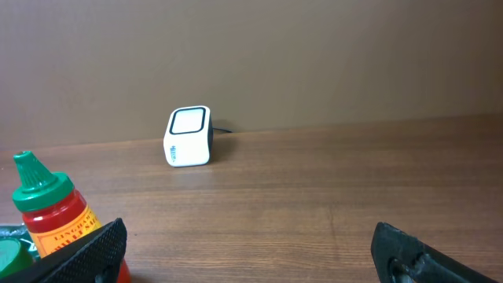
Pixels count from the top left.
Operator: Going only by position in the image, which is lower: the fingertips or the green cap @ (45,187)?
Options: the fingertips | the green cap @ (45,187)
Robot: the fingertips
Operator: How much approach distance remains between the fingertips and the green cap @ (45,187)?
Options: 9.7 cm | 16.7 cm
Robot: 9.7 cm
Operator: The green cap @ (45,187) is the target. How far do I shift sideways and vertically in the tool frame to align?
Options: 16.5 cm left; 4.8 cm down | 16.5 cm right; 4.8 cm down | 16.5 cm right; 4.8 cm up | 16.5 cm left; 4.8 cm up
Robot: 16.5 cm left; 4.8 cm down
